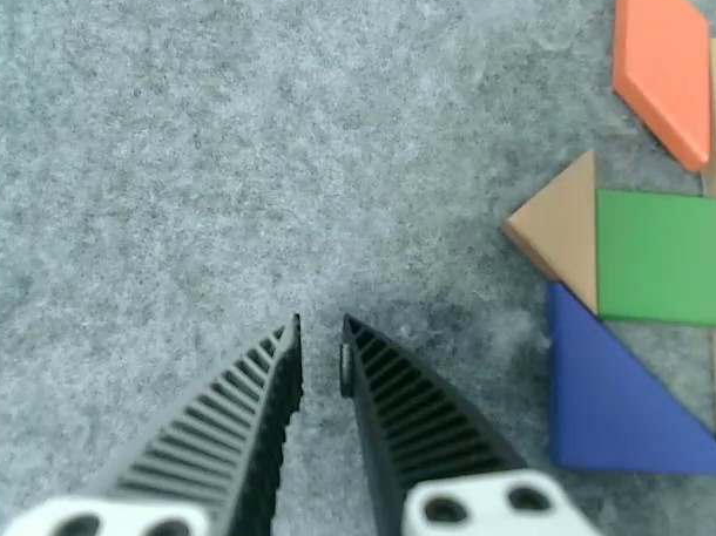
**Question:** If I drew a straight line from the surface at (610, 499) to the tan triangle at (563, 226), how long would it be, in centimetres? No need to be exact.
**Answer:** 7

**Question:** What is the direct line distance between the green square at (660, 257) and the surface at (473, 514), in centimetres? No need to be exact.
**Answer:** 10

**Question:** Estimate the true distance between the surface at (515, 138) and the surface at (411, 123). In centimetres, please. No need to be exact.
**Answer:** 3

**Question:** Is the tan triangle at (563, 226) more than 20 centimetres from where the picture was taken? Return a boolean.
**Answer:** false

